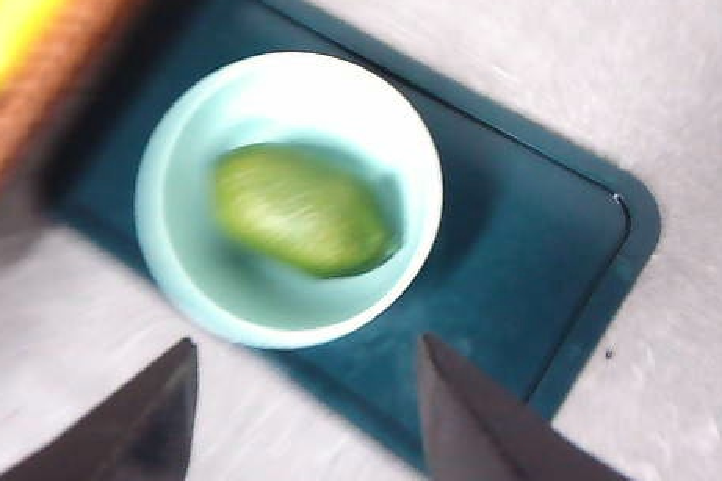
Do you know how far the fingertips are from the teal bowl at (260, 304)?
a) 17.8 centimeters
b) 30.8 centimeters
a) 17.8 centimeters
The dark tray at (541, 271) left of the gripper?
a) No
b) Yes
a) No
Measured only along the gripper's pointing direction, how far away from the fingertips is the dark tray at (541, 271)?
a) 10.2 centimeters
b) 17.4 centimeters
b) 17.4 centimeters
